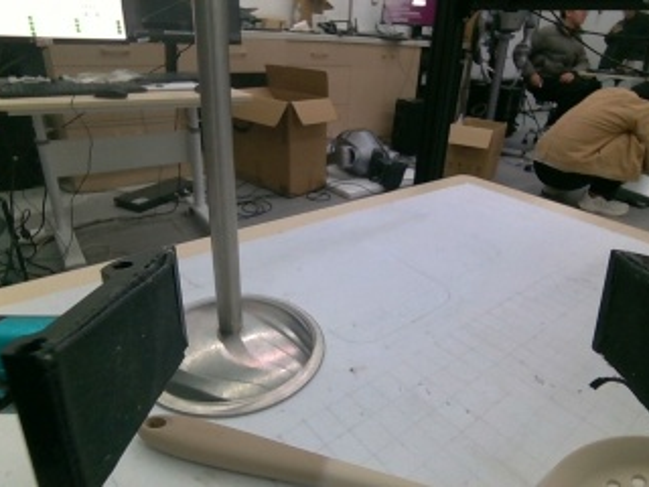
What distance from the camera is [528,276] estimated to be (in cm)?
48.0

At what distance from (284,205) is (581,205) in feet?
5.851

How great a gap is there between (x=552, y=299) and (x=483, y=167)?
2517 millimetres

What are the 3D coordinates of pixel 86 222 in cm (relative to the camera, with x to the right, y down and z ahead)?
(-109.2, -9.8, 206.7)

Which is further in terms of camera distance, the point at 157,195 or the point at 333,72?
the point at 333,72

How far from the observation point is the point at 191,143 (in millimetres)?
1994

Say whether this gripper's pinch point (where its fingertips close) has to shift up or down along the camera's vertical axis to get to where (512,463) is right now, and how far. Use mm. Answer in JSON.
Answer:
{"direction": "down", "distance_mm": 130}

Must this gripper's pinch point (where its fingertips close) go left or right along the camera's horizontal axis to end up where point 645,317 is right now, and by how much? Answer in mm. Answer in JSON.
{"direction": "right", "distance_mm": 44}

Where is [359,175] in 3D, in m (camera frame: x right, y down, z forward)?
(0.225, -0.425, 2.748)

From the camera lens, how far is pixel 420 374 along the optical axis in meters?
0.337

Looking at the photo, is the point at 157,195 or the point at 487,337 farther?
the point at 157,195

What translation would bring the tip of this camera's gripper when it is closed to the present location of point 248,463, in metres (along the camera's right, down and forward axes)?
(-0.058, 0.117, 0.138)

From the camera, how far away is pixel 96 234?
195.8cm

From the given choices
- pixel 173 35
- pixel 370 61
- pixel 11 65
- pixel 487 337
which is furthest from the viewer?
pixel 370 61

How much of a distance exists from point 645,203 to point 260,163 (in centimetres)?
244.0

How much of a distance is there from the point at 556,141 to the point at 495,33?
4.120 ft

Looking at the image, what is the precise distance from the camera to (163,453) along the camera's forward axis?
0.882 ft

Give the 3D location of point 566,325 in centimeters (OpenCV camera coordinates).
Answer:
(22.6, 7.7, 39.9)

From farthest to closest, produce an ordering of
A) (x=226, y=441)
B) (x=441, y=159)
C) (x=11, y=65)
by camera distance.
(x=11, y=65)
(x=441, y=159)
(x=226, y=441)

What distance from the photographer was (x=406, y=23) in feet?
10.869

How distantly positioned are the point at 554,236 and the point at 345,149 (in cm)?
220.3

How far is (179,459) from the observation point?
0.266 m

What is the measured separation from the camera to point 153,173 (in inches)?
99.96

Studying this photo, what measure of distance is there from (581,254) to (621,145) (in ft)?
7.981

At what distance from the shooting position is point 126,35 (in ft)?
5.665

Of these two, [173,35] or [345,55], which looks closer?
[173,35]

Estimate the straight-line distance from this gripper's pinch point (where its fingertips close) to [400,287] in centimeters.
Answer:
34.6
